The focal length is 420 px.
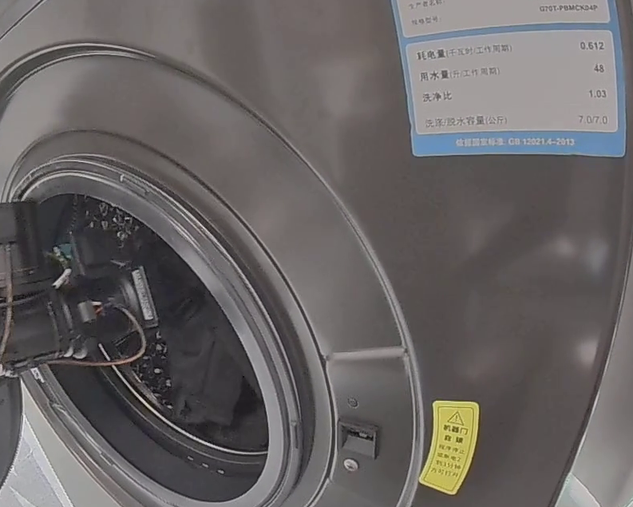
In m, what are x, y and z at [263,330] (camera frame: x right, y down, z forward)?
(-0.025, 0.038, 0.206)

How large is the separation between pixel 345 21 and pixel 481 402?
0.146 meters

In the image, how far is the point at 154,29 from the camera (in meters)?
0.163

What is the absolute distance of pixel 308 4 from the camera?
0.138 m

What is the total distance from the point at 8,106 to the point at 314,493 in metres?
0.332

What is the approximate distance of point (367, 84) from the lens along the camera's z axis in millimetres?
142

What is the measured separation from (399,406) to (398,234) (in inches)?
3.14

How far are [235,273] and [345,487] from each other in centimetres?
13.8

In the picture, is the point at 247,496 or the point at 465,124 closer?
the point at 465,124

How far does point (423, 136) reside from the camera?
141mm

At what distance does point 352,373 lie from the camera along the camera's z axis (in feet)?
0.637

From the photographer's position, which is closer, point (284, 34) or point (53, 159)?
point (284, 34)

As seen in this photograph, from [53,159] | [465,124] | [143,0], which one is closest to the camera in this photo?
[465,124]

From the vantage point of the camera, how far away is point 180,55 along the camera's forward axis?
164mm

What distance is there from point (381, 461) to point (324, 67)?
0.179m

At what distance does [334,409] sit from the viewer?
0.680 feet

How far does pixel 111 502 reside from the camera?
411mm

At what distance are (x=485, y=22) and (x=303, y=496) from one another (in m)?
0.256

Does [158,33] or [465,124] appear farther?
[158,33]

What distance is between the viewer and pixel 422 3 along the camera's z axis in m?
0.125

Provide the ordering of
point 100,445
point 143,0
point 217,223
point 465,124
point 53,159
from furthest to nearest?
1. point 100,445
2. point 53,159
3. point 217,223
4. point 143,0
5. point 465,124

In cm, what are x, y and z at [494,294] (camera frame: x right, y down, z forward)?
(6.3, 1.2, 14.9)

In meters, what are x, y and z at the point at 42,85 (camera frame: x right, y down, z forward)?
(-0.155, -0.110, 0.208)
